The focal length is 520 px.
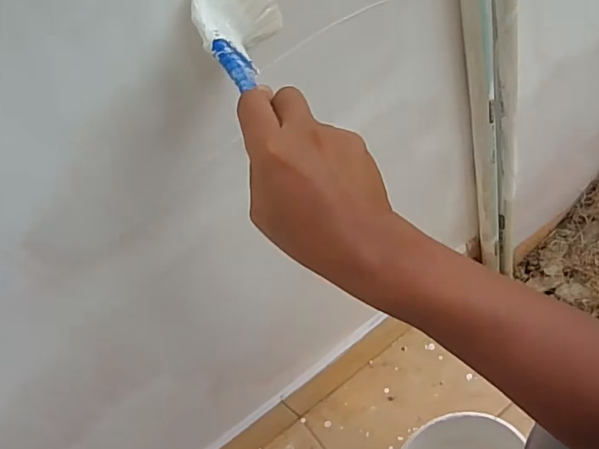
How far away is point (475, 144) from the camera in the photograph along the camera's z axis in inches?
26.95

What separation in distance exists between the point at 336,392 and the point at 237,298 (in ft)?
1.193

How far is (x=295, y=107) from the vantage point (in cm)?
31.6

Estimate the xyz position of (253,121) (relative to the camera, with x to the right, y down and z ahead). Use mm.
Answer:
(-28, -60, 301)

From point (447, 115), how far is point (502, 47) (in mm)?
111

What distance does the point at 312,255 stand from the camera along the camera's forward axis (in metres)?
0.304

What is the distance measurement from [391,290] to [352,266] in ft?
0.086

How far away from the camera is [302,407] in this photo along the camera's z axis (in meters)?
0.887

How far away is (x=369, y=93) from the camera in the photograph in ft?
1.756

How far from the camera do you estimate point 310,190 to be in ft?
0.949

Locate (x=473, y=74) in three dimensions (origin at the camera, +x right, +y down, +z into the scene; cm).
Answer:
(20.9, -18.4, 59.0)

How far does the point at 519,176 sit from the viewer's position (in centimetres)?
78.1

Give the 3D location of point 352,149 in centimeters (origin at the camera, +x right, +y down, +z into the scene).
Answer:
(3.2, -4.5, 31.1)

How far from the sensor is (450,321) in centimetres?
28.1

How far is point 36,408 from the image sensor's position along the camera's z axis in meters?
0.507
